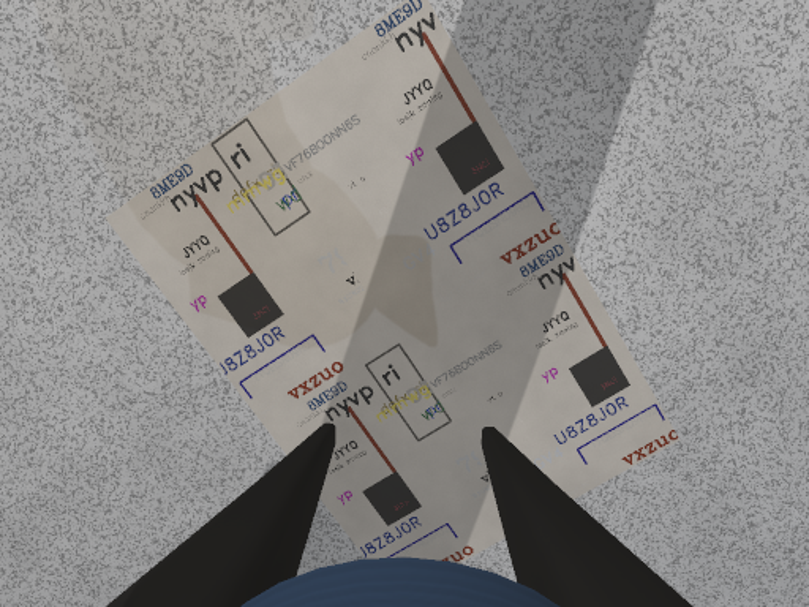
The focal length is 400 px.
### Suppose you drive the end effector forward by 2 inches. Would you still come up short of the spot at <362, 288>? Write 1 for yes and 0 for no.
1

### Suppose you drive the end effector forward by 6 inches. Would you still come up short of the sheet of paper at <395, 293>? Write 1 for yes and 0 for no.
0

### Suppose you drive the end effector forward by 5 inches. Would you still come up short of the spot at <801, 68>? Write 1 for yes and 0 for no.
0

